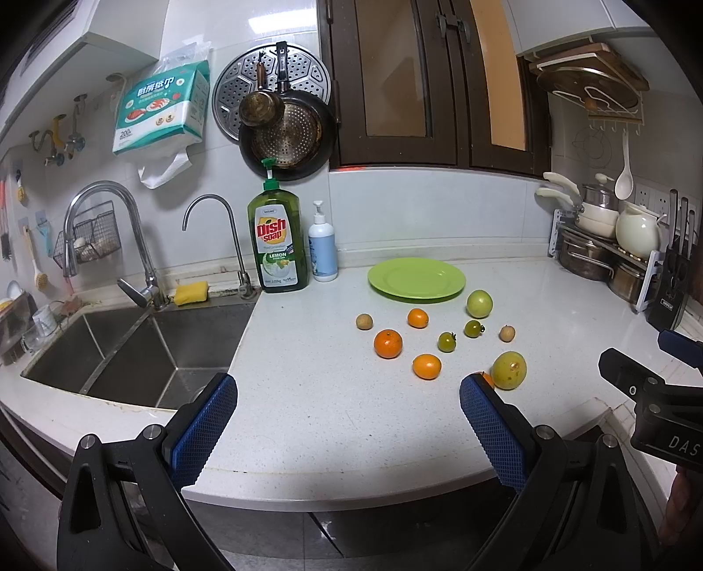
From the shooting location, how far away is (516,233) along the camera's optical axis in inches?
27.73

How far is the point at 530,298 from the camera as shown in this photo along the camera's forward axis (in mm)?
502

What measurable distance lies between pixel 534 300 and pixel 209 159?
0.837m

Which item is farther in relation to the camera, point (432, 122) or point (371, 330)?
point (432, 122)

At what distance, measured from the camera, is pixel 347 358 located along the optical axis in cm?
38.7

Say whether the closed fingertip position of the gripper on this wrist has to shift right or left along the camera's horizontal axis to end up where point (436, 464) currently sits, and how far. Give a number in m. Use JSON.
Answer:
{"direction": "right", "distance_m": 0.089}

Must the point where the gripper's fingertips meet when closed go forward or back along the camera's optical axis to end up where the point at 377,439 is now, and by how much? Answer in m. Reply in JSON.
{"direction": "forward", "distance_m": 0.133}

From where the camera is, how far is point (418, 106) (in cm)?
59.9

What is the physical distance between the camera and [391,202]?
0.647 metres

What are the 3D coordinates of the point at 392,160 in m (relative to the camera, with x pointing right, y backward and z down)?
(0.118, -0.655, -0.374)

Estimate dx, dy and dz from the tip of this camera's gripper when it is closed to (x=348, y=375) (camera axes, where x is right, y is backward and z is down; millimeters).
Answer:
(1, -225, 70)

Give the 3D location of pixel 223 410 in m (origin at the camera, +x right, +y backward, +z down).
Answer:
(-0.050, -0.093, 0.045)

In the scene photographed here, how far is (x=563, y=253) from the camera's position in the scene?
63.1 cm

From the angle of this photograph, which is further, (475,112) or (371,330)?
(475,112)

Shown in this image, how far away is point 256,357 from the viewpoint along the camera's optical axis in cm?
39.8

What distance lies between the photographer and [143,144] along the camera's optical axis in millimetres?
393

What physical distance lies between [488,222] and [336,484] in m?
0.745

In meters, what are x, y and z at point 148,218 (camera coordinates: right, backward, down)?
(-0.568, -0.589, -0.226)

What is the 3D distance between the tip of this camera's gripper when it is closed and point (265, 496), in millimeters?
189

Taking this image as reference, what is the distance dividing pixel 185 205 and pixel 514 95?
105.5 cm

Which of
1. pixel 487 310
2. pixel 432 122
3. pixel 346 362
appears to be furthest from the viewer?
pixel 432 122

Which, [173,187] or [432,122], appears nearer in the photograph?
[173,187]

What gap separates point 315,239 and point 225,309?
0.272 metres

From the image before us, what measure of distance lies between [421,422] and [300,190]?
56.1 centimetres

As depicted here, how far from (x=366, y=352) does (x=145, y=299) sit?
0.551 m

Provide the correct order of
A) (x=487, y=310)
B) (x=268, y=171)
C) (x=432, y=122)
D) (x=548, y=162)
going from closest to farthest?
(x=487, y=310)
(x=268, y=171)
(x=432, y=122)
(x=548, y=162)

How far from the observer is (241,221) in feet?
2.069
